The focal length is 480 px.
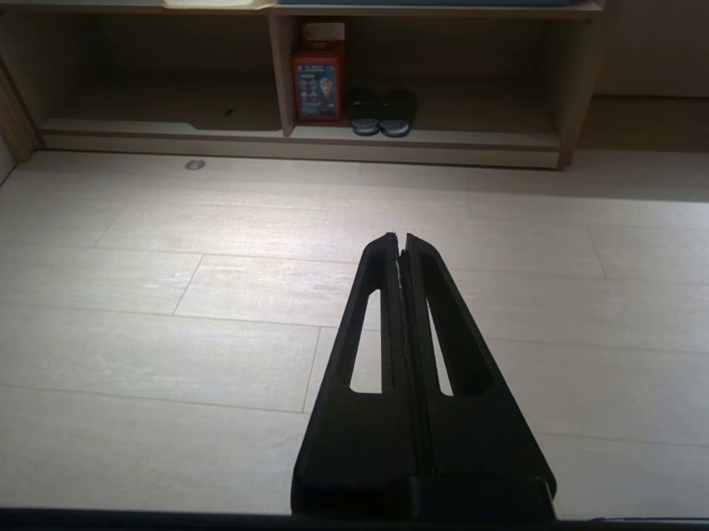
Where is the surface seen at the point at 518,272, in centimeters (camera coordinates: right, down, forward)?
(37.1, 1.5, 108.3)

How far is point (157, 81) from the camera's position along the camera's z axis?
5.662ft

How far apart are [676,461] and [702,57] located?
1486 millimetres

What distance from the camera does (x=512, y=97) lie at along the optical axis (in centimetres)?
157.0

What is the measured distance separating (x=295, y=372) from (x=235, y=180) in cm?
69.6

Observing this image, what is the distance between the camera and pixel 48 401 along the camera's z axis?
86.8cm

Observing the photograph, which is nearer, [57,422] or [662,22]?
[57,422]

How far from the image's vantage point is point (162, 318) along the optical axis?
1.002 m

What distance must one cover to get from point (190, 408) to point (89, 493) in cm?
19.4

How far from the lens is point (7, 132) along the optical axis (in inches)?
55.07

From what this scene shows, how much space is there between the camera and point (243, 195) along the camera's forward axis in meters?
1.323

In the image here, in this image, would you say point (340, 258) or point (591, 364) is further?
point (340, 258)

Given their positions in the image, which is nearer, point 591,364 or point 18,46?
point 591,364

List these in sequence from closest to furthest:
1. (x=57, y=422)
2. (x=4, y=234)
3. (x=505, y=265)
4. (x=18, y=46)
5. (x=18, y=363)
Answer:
(x=57, y=422) → (x=18, y=363) → (x=505, y=265) → (x=4, y=234) → (x=18, y=46)

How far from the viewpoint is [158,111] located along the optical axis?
5.107 ft

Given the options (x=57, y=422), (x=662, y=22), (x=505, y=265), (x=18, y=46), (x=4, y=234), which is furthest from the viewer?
(x=662, y=22)

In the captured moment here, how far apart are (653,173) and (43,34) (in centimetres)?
187.7

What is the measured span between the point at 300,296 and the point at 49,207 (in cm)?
78.8

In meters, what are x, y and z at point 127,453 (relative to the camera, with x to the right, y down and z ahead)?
(-0.377, 0.312, 0.793)

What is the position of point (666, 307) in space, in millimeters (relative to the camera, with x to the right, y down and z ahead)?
(654, 88, 991)

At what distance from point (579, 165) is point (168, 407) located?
1.260 meters

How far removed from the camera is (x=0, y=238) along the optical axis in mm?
1212

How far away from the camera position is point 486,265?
1102 mm
